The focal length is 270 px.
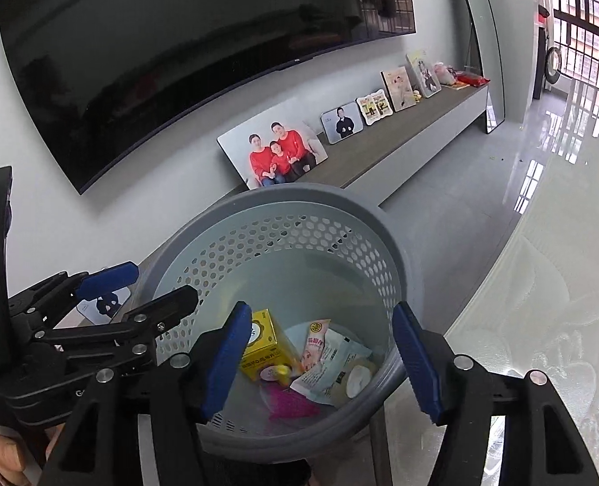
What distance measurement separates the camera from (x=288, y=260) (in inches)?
13.84

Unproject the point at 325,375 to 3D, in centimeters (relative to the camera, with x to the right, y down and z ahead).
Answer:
(3.4, 18.6, 34.7)

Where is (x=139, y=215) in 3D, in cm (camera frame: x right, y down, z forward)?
(-49.6, -8.5, 73.5)

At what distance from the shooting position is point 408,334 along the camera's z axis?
0.093m

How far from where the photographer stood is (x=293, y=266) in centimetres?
35.7

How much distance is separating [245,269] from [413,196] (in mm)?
1093

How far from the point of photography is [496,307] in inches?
4.97

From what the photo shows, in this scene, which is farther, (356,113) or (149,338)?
(356,113)

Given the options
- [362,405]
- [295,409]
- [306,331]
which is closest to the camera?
[362,405]

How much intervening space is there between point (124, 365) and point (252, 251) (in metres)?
0.260

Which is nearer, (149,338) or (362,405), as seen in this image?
(149,338)

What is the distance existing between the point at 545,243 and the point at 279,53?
80.0 centimetres

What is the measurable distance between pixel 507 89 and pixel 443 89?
0.913 m

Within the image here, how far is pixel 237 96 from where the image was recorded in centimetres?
74.1

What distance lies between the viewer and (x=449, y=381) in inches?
2.58

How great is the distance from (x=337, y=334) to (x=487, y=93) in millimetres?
1744

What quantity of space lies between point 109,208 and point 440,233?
122.5 cm

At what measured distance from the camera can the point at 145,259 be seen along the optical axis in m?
0.805

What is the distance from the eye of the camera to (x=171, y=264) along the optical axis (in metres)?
0.277

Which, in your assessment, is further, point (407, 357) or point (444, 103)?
point (444, 103)

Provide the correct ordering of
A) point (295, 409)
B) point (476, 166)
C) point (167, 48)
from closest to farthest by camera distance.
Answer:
point (295, 409) → point (167, 48) → point (476, 166)

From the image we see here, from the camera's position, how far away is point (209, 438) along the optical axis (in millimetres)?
136

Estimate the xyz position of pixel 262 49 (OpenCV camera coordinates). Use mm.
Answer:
(-116, -545, 620)
